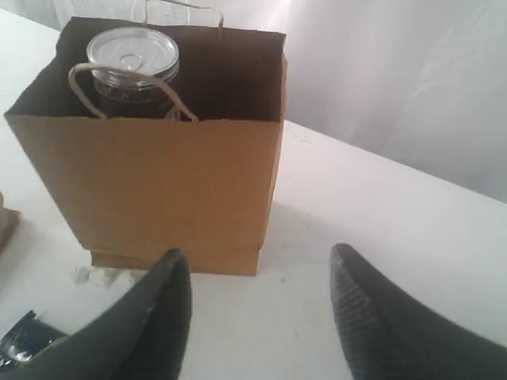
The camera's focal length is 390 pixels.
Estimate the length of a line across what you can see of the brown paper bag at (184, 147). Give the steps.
True span ~ 21.3 cm
Opposite edges: (16, 135), (278, 155)
Span in the image = sqrt((278 - 16)**2 + (155 - 135)**2) = 263 px
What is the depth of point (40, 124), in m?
0.302
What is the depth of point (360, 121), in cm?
75.6
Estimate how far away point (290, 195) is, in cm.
61.8
